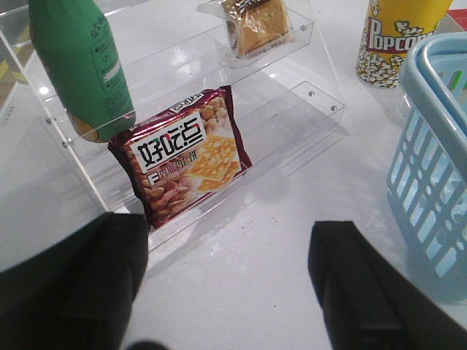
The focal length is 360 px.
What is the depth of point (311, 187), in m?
0.46
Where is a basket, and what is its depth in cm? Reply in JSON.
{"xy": [427, 178], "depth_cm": 34.4}
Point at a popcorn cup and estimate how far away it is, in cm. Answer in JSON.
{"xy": [398, 25], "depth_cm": 49.6}
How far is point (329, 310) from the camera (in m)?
0.09
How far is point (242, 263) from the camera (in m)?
0.40
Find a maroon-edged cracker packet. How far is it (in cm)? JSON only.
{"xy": [184, 154], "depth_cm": 38.3}
